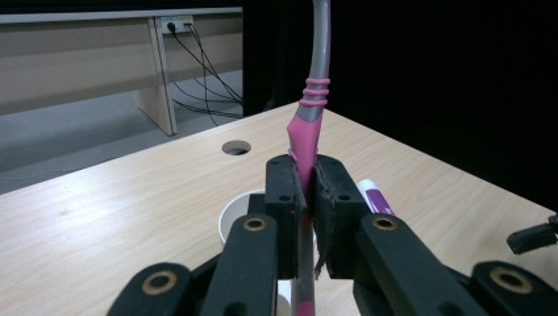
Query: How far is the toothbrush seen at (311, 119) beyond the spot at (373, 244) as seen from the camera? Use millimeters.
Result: about 30mm
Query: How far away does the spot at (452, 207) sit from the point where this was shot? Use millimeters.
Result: about 395mm
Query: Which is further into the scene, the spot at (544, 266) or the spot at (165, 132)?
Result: the spot at (165, 132)
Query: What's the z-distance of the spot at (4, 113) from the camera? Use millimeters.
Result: about 1186mm
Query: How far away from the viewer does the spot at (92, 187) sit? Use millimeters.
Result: about 385mm
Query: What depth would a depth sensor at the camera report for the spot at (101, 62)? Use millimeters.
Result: about 1333mm
